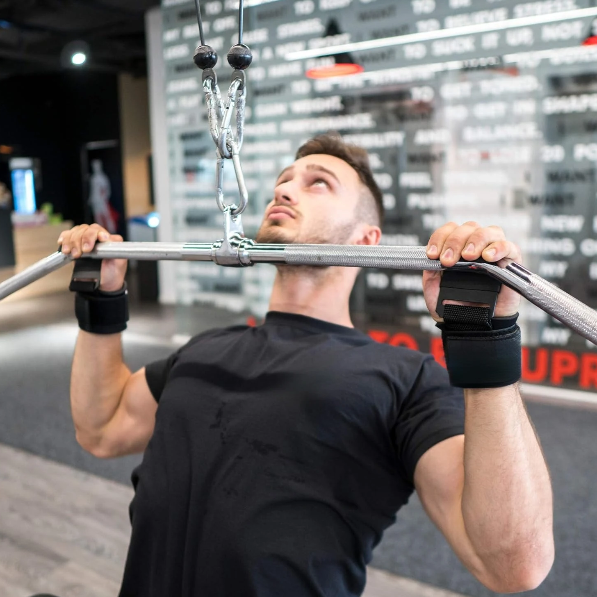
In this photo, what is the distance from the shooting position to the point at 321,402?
103 cm

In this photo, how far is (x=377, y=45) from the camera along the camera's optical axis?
3.74m

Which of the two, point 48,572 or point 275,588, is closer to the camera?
point 275,588

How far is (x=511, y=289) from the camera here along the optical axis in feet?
2.46

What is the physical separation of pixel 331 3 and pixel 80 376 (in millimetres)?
3312

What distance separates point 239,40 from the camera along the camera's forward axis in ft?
2.71

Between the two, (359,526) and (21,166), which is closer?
(359,526)

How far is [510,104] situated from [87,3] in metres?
4.48

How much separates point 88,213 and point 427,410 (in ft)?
36.4

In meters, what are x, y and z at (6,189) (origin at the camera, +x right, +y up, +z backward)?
(-5.03, 1.88, -10.32)

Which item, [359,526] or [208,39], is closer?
[359,526]

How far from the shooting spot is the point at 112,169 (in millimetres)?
10671

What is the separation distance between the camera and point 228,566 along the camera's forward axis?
37.8 inches

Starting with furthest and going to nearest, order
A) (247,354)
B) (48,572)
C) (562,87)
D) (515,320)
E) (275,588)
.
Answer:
(562,87) > (48,572) > (247,354) > (275,588) > (515,320)

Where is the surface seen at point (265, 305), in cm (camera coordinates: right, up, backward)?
(-25, -5, -457)

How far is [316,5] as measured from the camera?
12.7ft

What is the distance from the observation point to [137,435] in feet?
4.54

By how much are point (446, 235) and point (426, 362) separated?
438 mm

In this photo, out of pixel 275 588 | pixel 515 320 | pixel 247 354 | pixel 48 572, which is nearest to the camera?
pixel 515 320

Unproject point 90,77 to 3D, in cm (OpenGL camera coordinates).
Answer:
(-361, 383, -1038)

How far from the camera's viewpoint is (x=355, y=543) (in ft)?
3.33

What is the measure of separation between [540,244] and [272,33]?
7.42 ft

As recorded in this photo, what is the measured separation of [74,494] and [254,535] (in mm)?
1947
